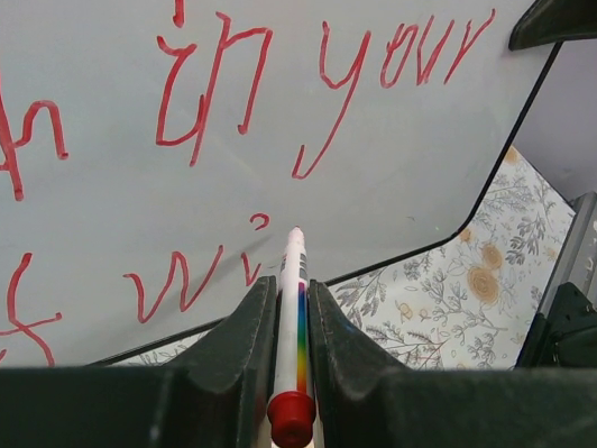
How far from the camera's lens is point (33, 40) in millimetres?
124

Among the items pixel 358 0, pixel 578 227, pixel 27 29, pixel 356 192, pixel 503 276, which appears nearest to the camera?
pixel 27 29

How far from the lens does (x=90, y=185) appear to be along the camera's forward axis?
0.16 metres

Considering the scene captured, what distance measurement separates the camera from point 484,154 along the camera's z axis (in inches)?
11.39

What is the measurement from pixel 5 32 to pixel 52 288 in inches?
4.01

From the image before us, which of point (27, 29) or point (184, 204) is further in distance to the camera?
point (184, 204)

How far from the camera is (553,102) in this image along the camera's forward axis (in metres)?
0.57

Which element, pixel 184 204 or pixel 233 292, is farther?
pixel 233 292

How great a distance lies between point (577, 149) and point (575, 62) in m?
0.12

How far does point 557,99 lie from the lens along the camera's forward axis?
563 millimetres

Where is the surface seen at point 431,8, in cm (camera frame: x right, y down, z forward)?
(5.7, -9.2, 18.8)

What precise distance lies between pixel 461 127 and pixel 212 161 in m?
0.15

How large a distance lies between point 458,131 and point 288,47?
133 mm

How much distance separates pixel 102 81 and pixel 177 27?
0.03 metres

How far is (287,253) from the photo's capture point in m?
0.18

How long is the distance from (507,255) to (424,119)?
0.29 m

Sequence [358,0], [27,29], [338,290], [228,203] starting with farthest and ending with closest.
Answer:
1. [338,290]
2. [228,203]
3. [358,0]
4. [27,29]

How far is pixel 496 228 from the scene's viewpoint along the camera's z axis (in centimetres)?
47.5

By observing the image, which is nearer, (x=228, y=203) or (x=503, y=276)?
(x=228, y=203)

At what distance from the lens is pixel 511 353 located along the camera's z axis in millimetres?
398

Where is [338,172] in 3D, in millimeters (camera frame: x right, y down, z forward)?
(20, -26, 226)

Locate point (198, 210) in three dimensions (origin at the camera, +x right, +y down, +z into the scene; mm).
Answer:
(-44, -6, 195)

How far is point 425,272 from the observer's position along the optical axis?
0.40 metres
